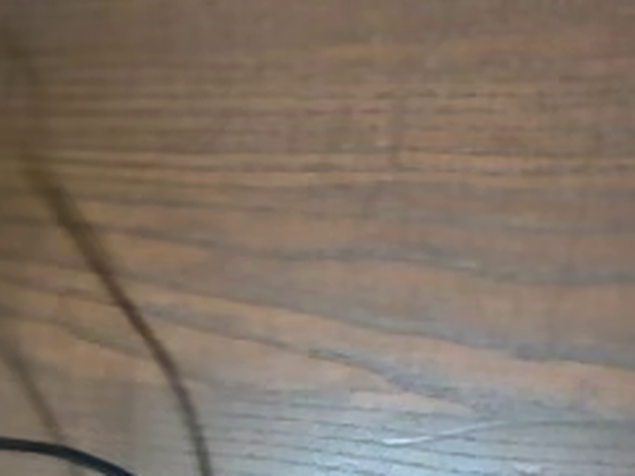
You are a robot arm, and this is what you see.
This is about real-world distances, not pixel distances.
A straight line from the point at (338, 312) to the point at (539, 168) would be 8.6 centimetres long.
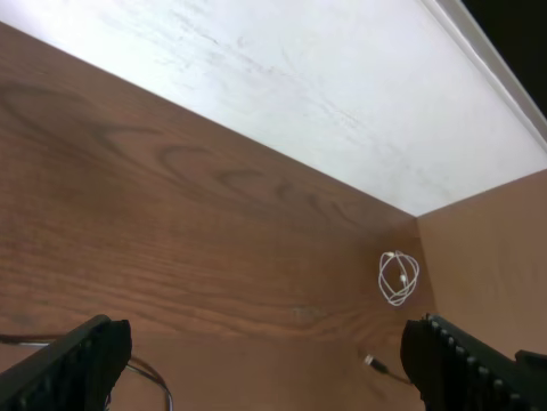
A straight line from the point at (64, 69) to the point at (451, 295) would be 96.8 centimetres long.
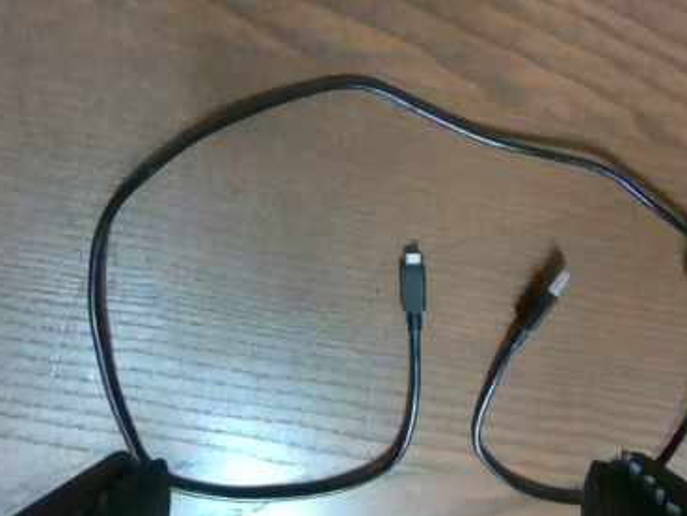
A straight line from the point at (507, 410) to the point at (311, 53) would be 19.4 centimetres long.
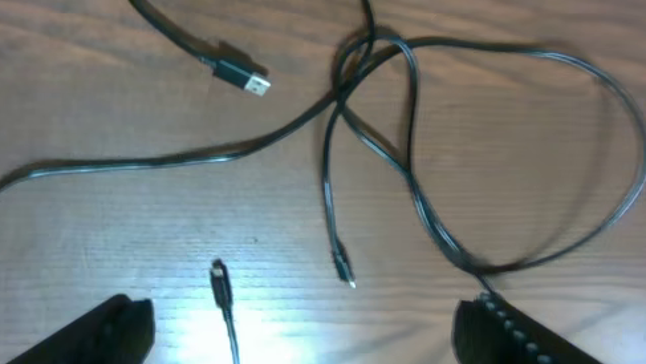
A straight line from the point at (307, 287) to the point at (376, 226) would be 6.4 centimetres long.
